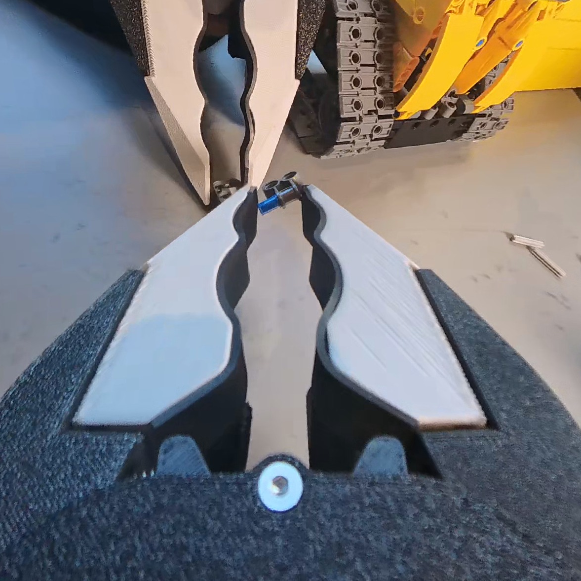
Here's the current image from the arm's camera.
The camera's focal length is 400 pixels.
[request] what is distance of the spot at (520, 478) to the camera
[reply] ~2.4in.
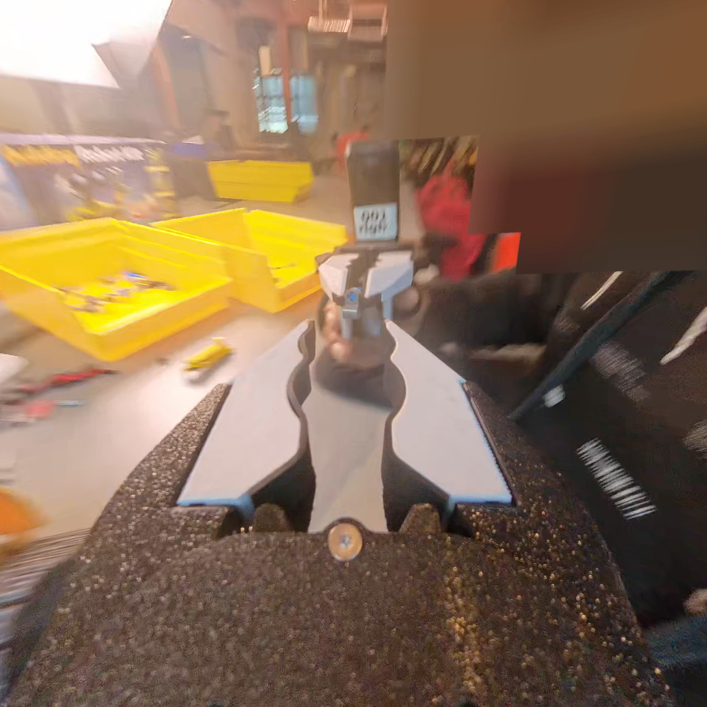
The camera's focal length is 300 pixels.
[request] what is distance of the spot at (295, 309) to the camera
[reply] ~20.2in.
